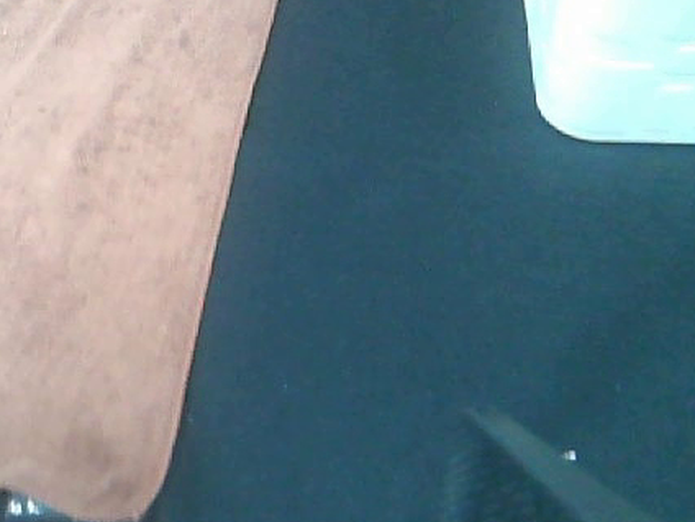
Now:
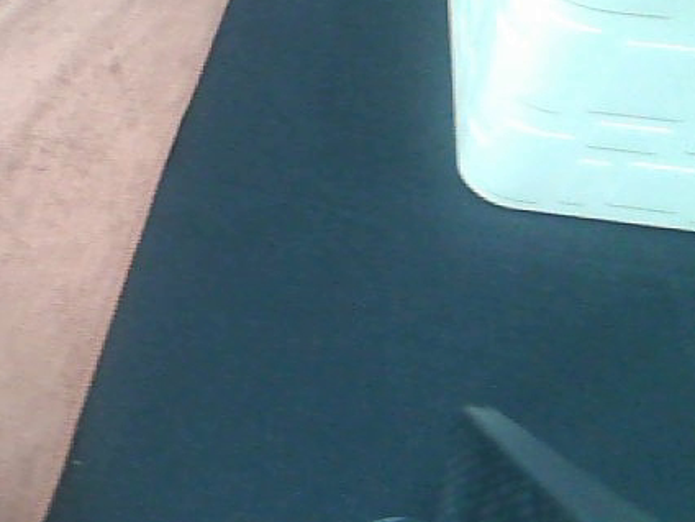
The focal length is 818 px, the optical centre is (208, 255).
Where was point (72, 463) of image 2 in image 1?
[186, 421]
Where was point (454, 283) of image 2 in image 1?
[539, 221]
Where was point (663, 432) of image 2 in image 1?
out of view
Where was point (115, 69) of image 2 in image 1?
[185, 43]
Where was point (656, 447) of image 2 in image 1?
out of view
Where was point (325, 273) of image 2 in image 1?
[408, 223]
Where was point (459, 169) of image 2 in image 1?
[539, 106]
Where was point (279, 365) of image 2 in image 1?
[371, 316]
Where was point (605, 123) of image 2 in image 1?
[684, 48]
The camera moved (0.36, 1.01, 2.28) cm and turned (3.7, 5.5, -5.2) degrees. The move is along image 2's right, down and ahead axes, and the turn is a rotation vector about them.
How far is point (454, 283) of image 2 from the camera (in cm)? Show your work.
Match in image 1: (539, 221)
Lens distortion: small
Corrected for the turn = (539, 221) rotated by (-3.7, -5.5, 5.2) degrees = (450, 300)
Parallax in y = 300 - 283 = 17 px
Pixels from centre = 300 - 255 = 45 px
Depth = (focal length · move down - pixels from centre · move ahead) / parallax = (818 · 1.01 - 45 · 2.28) / 17 = (826.18 - 102.6) / 17 = 723.58 / 17 = 42.6 cm
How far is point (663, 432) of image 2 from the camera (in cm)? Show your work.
Match in image 1: out of view, so can't triangulate
Estimated depth ≈ 38.1 cm
